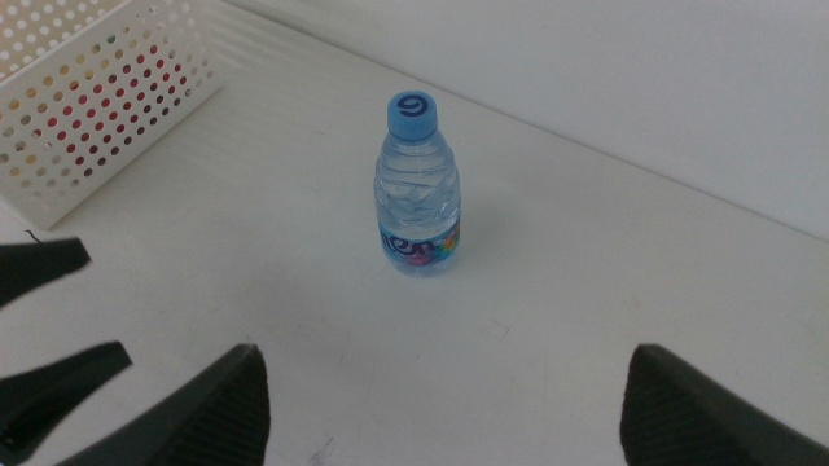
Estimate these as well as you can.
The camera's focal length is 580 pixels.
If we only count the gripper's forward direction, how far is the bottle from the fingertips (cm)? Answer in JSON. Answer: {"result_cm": 28.0}
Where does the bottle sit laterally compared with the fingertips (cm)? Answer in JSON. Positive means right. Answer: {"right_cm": -0.4}
